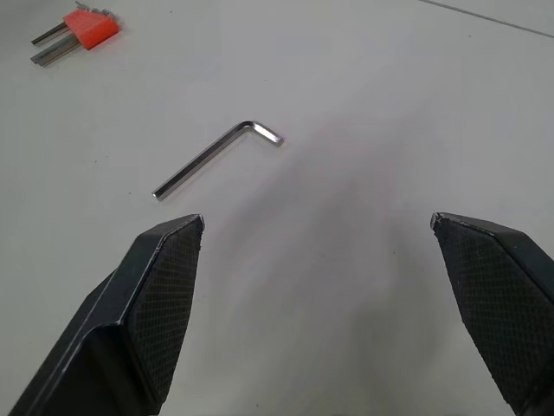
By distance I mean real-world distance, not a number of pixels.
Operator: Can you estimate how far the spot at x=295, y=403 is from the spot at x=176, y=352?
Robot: distance from the spot at x=176, y=352 to the spot at x=295, y=403 is roughly 5.1 cm
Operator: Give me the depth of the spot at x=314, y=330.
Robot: The camera sees the spot at x=314, y=330 at a depth of 12.2 cm.
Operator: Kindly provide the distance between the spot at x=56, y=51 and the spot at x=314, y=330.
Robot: A string stretched from the spot at x=56, y=51 to the spot at x=314, y=330 would measure 25.4 cm.
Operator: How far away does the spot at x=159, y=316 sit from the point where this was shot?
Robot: From where the picture was taken, the spot at x=159, y=316 is about 6.9 cm away.
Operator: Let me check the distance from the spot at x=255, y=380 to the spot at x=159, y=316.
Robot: The real-world distance between the spot at x=255, y=380 and the spot at x=159, y=316 is approximately 5.5 cm.
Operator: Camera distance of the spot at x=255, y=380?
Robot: The distance from the camera to the spot at x=255, y=380 is 10.9 cm.
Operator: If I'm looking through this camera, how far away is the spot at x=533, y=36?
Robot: Seen from the camera, the spot at x=533, y=36 lies at a depth of 20.0 cm.
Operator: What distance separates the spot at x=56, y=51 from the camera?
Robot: The range from the camera to the spot at x=56, y=51 is 23.7 cm.
